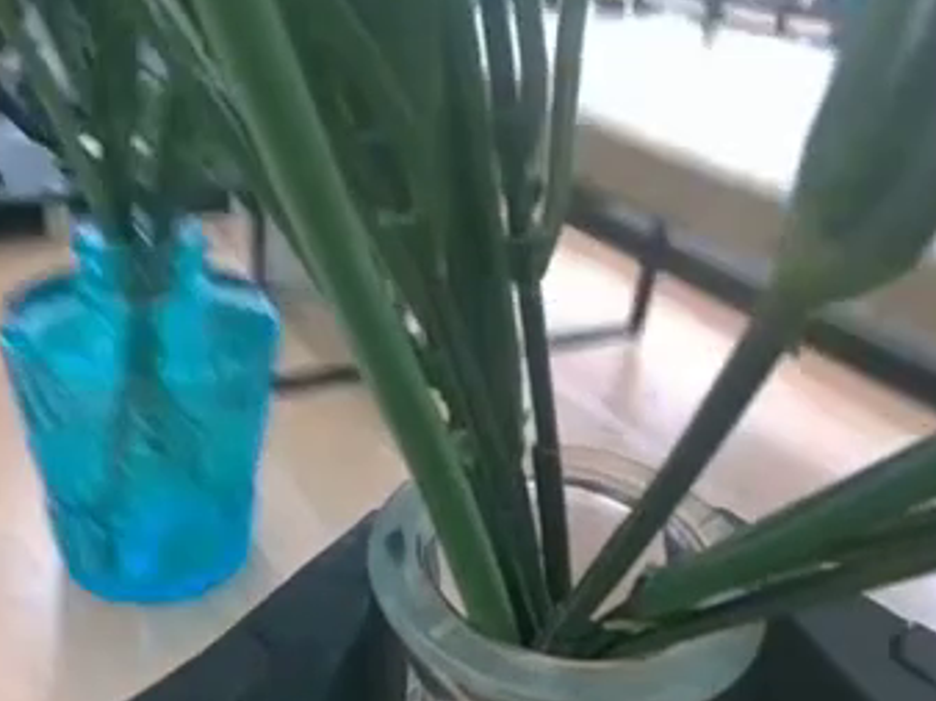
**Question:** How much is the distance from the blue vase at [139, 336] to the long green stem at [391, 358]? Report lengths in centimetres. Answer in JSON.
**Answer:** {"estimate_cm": 17.0}

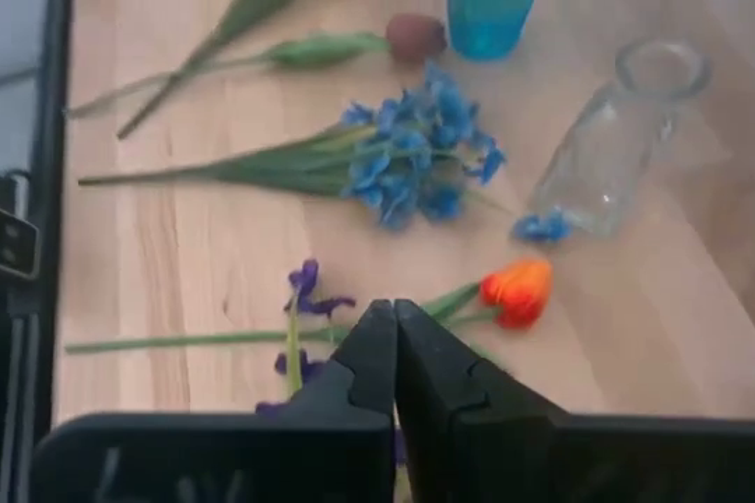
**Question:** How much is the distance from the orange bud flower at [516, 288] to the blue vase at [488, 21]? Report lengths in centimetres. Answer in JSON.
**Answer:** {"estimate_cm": 19.7}

